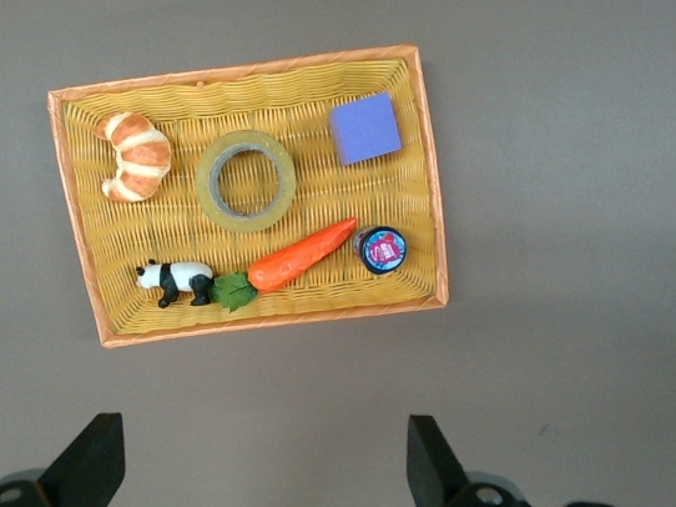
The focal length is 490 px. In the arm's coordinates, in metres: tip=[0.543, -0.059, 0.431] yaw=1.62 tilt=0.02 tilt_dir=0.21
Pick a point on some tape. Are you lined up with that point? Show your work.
Tape: at (237, 142)
Going straight down, the gripper lands at: (286, 279)
Gap right in the image ≈ -0.049 m
Gap up in the image ≈ 0.152 m
Image right, in the arm's axes = (cos(yaw), sin(yaw)) = (cos(1.62), sin(1.62)) = (-0.049, 0.999)
Image up, in the arm's axes = (-sin(yaw), cos(yaw)) = (-0.999, -0.049)
Move = gap right * image right + gap up * image up = -0.049 * (-0.049, 0.999) + 0.152 * (-0.999, -0.049) = (-0.149, -0.056) m
Goal = tip + move = (0.543, -0.059) + (-0.149, -0.056) = (0.394, -0.115) m
Distance to move = sqrt((-0.149)^2 + (-0.056)^2) = 0.159 m
Lined up (within 0.02 m)? 0.159 >= 0.02, so no
